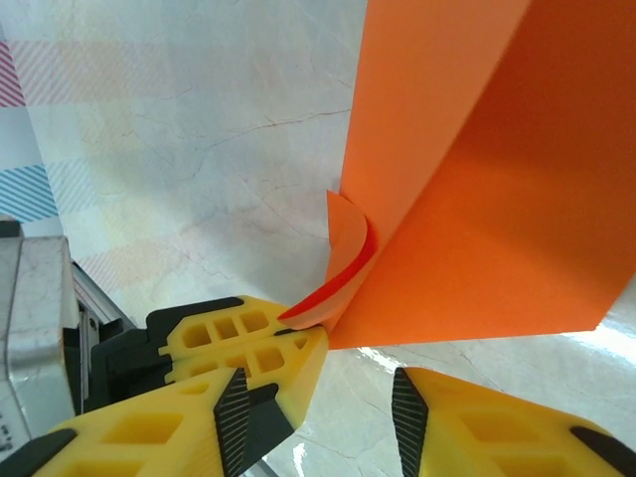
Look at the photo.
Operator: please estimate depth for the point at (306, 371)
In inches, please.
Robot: Close to 5.9 in.
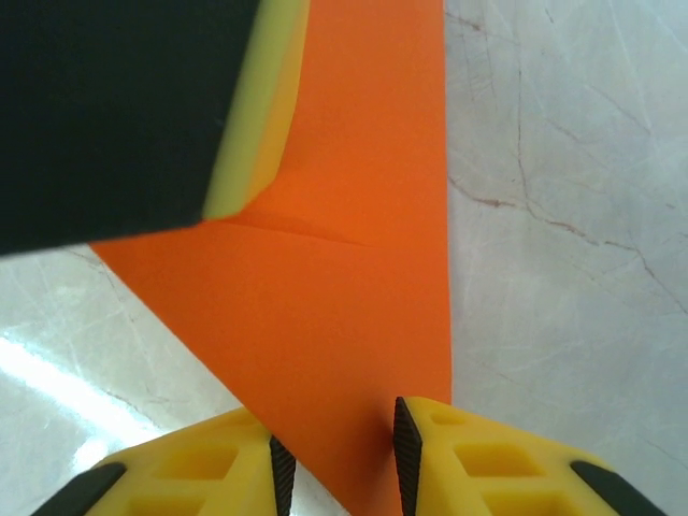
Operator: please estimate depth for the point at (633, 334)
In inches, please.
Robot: Close to 4.9 in.
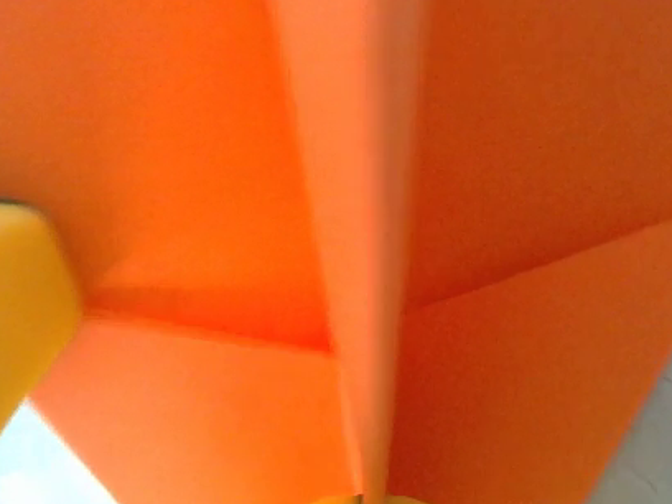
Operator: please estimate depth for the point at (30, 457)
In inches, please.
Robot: Close to 8.9 in.
